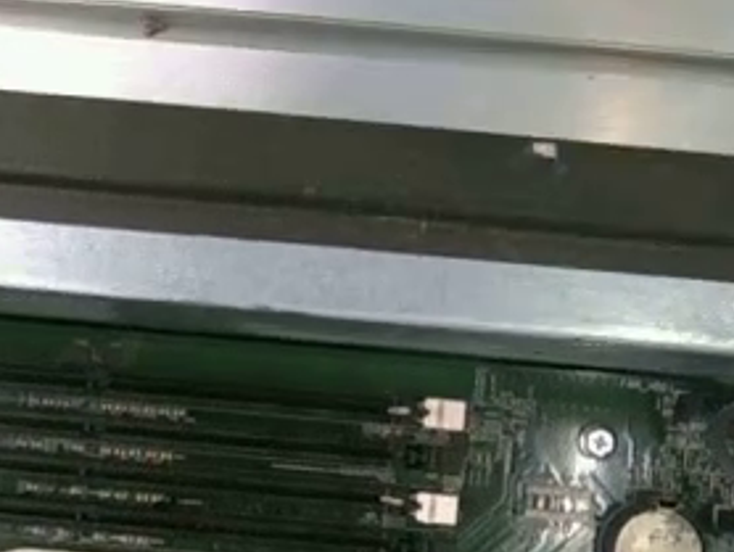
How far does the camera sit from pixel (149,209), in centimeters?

9.7 cm.

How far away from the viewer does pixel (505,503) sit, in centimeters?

25.0 cm.

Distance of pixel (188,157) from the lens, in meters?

0.097 m.

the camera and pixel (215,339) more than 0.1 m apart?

Yes.

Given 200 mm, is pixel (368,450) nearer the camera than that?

No.

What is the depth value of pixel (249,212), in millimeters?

99 mm.

